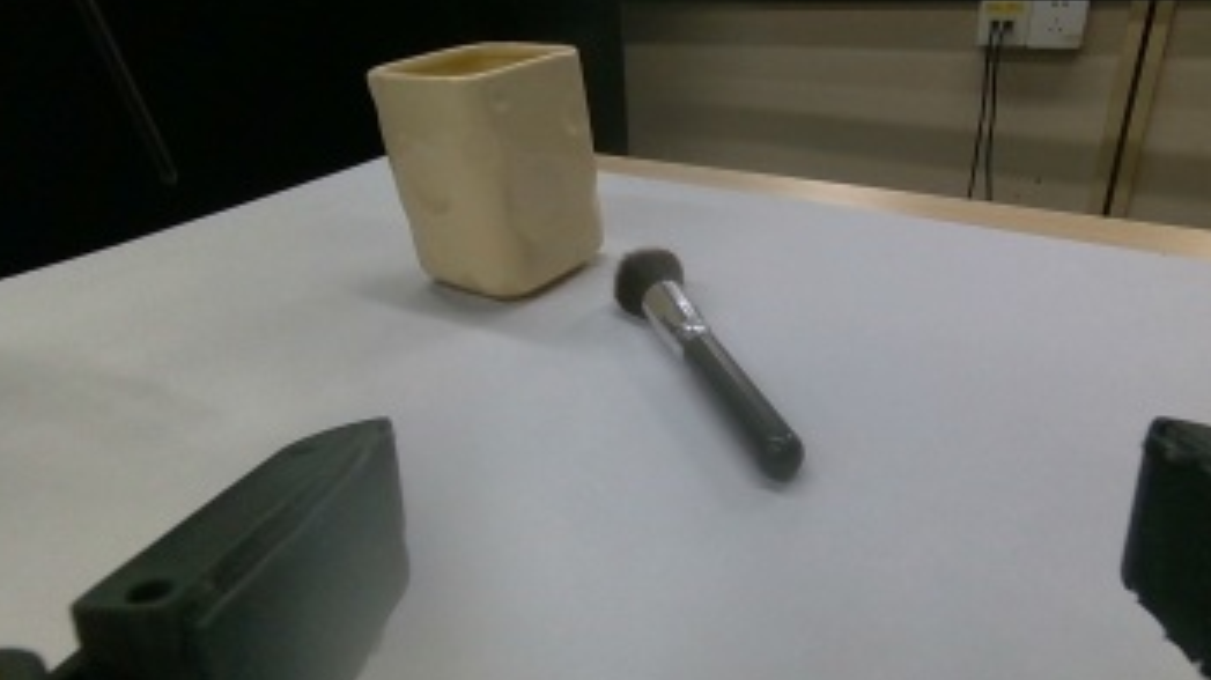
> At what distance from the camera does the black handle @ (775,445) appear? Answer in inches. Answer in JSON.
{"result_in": 9.7}
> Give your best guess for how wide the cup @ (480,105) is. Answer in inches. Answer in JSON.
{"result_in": 3.8}
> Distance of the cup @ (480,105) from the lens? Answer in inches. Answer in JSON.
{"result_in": 12.9}
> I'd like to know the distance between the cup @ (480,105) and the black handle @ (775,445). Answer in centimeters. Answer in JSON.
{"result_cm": 20.4}
